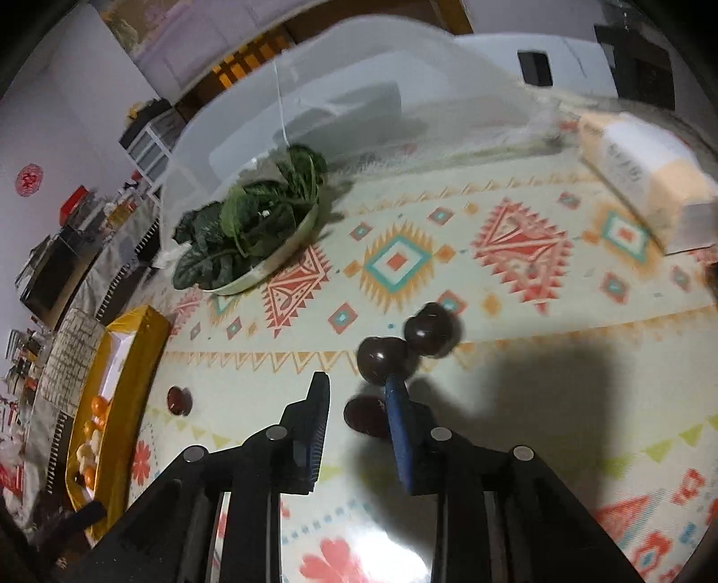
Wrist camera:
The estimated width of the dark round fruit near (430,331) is 2.6 centimetres.
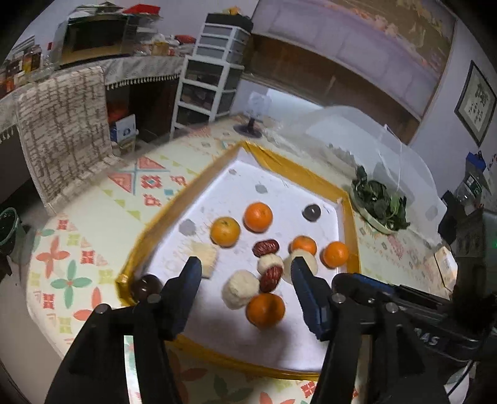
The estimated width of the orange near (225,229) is 3.2 centimetres.
